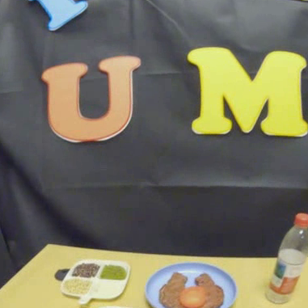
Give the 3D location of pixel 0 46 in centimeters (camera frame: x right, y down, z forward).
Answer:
(-54.6, -49.4, 75.3)

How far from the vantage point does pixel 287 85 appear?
71.4cm

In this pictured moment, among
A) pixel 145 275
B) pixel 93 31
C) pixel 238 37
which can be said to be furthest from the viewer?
pixel 93 31

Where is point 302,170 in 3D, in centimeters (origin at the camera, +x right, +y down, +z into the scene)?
(46.8, 3.9, 72.8)

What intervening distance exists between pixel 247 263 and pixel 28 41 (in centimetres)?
111.0

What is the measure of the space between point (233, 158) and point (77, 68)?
596mm

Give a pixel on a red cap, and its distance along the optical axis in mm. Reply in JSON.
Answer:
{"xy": [303, 220], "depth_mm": 420}

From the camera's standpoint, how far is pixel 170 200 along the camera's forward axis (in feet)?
2.609

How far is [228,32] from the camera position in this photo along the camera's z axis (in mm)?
722

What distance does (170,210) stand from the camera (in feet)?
2.617

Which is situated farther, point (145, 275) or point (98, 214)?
point (98, 214)

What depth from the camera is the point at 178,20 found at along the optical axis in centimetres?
74.3

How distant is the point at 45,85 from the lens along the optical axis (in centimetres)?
81.4

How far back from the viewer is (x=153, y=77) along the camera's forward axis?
2.567 feet

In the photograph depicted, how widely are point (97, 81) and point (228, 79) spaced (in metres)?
0.404

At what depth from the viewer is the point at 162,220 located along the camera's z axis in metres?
0.803

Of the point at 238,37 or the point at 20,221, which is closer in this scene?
the point at 238,37

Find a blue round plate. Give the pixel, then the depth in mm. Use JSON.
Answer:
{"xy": [162, 278], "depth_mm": 557}

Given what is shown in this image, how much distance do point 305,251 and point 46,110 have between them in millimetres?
859
